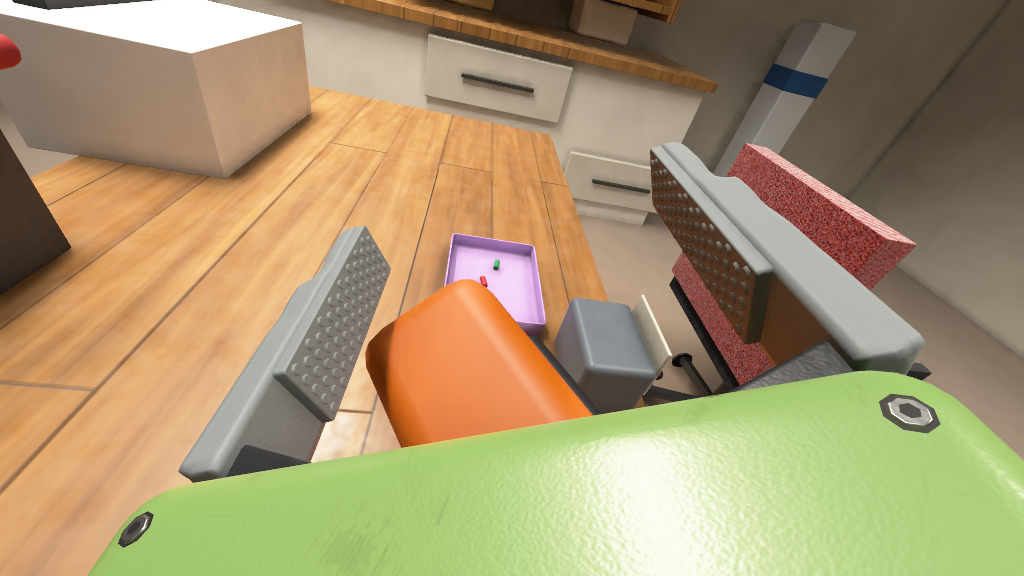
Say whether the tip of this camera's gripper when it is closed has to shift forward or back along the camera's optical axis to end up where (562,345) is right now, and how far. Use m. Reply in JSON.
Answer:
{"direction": "forward", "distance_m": 0.400}

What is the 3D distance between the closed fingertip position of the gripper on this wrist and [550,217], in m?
0.797

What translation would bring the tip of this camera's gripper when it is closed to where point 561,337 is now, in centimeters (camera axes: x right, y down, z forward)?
(7.3, 9.8, 41.0)

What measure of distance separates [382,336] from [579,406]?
7.9 centimetres

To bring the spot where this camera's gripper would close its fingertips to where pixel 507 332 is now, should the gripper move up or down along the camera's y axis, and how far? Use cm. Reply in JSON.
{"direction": "down", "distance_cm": 4.3}

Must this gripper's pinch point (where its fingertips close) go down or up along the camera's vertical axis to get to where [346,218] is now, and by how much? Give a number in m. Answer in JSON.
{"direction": "up", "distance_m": 0.106}

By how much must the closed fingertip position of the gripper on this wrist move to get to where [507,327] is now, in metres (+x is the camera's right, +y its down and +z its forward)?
(0.000, 0.042, -0.001)

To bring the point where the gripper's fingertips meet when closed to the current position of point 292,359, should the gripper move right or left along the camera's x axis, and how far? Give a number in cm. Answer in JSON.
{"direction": "left", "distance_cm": 5.2}

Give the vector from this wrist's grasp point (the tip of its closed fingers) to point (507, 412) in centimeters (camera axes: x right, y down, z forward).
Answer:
(0.0, 6.6, -2.3)

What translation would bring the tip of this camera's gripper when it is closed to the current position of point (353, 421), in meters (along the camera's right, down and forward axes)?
(-0.178, 0.178, 0.293)

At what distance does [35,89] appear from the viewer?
2.124 ft

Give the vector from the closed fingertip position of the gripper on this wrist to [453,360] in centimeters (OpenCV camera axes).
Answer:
(-1.9, 5.3, -0.8)

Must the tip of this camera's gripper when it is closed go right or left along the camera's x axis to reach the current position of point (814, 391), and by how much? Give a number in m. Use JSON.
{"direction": "right", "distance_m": 0.035}

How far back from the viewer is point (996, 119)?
2.705m

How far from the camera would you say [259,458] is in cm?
7.7

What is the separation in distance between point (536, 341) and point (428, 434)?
83 millimetres

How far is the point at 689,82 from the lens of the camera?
6.978 ft

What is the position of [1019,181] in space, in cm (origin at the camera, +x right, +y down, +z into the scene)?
(335.3, -70.4, 255.2)

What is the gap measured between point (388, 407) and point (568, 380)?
0.081m

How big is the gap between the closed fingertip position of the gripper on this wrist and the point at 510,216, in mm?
753
